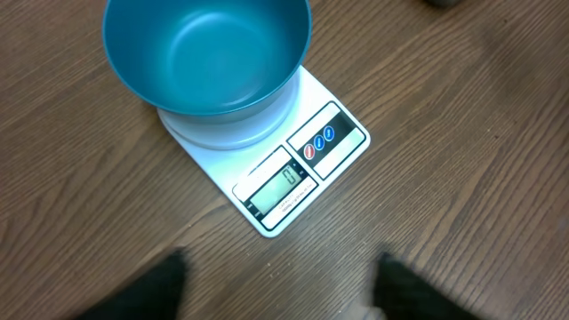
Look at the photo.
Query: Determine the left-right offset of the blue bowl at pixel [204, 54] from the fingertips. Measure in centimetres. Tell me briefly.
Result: Roughly 8.1 centimeters to the left for the blue bowl.
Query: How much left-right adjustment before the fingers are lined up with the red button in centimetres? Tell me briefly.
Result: About 2.4 centimeters to the right.
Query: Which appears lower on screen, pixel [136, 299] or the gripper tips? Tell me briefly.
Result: Pixel [136, 299] is lower in the image.
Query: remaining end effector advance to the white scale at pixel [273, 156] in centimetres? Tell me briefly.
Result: 18.8 centimeters ahead.
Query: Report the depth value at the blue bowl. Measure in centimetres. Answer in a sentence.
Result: I'd say 28.8 centimeters.
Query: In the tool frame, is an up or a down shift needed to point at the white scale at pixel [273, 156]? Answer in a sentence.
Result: In the gripper frame, pointing straight at the white scale at pixel [273, 156] requires the gripper to move down.
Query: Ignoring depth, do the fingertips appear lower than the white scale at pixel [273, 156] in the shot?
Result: Yes.
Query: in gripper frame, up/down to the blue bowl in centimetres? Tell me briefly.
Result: Looks like 4.1 centimeters up.
